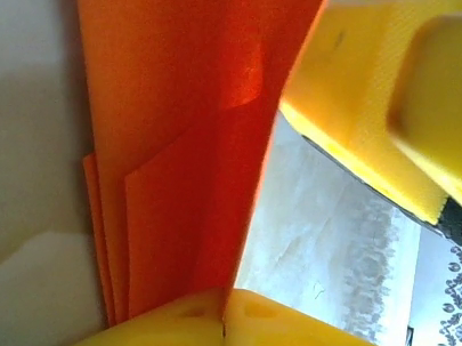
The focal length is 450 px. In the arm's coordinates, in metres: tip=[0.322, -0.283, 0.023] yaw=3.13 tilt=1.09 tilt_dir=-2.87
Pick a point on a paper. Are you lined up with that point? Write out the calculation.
Paper: at (183, 41)
Going straight down, the gripper lands at: (182, 298)
Error right in the image: about -0.017 m
Error up in the image: about 0.055 m
Image right, in the arm's axes = (cos(yaw), sin(yaw)) = (cos(3.13), sin(3.13)) = (-1.000, 0.012)
Image up, in the arm's axes = (-sin(yaw), cos(yaw)) = (-0.012, -1.000)
Move = error right * image right + error up * image up = -0.017 * (-1.000, 0.012) + 0.055 * (-0.012, -1.000) = (0.016, -0.055) m
Goal = tip + move = (0.322, -0.283) + (0.016, -0.055) = (0.338, -0.338) m
Distance to move = sqrt(0.016^2 + (-0.055)^2) = 0.057 m
Lined up (within 0.02 m)? 0.057 >= 0.02, so no
